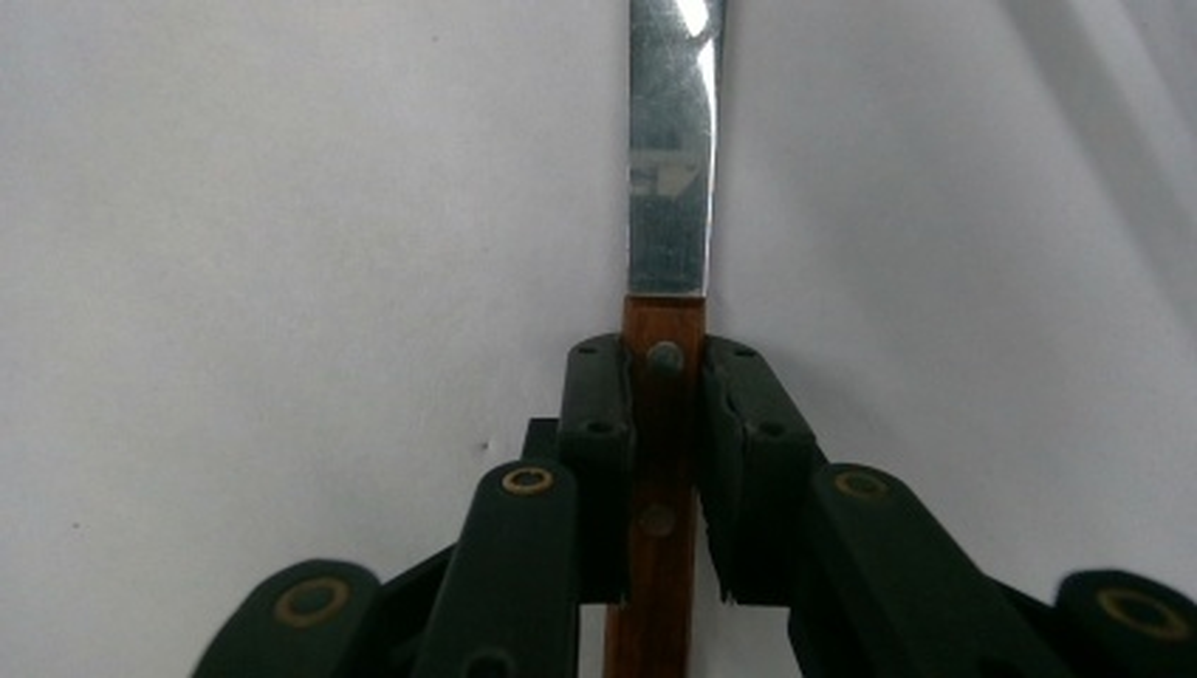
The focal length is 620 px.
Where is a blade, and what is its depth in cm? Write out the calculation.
Location: (659, 91)
Edge pixels: (629, 145), (714, 150)
Size in the image = √((714 − 629)² + (150 − 145)²) = 85 px
Actual size ≈ 1.2 cm
Distance from the camera = focal length × actual size ÷ size in the image = 620 × 1.2 ÷ 85 = 8.8 cm
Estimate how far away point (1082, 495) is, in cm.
10.8
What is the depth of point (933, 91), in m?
0.097
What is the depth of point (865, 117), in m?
0.098
